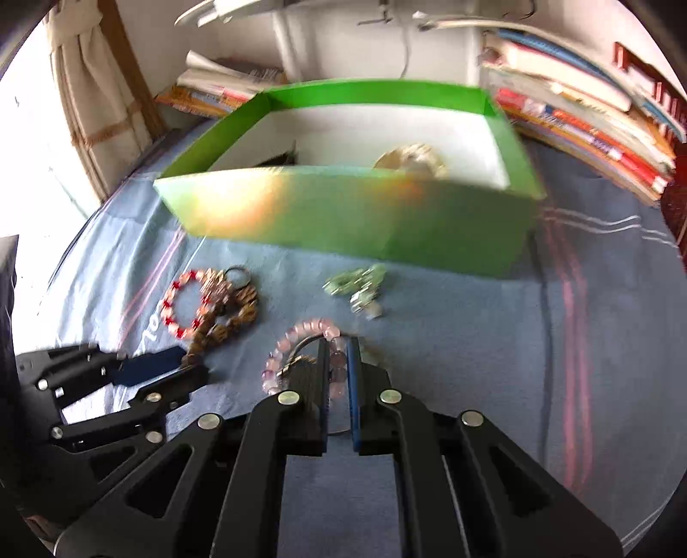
Prompt: What's the straight distance from the surface at [380, 431] over to the surface at [294, 479]? No need to be exact.
Response: ~0.09 m.

Prompt: Need the farther of the surface at [368, 292] and the surface at [329, 429] from the camera.
Response: The surface at [368, 292].

Prompt: Estimate the true distance between the surface at [329, 429] and the surface at [368, 292]. No need to be exact.
Response: ~0.08 m.

Prompt: depth from camera for the surface at [549, 161]
No need to be exact.
Response: ~0.21 m.

Prompt: what is distance of the surface at [294, 479] to the camera
No need to be exact.
Response: ~0.11 m.

Prompt: how far is the surface at [549, 161] from the surface at [229, 284] in real life
No need to be exact.
Response: ~0.36 m.

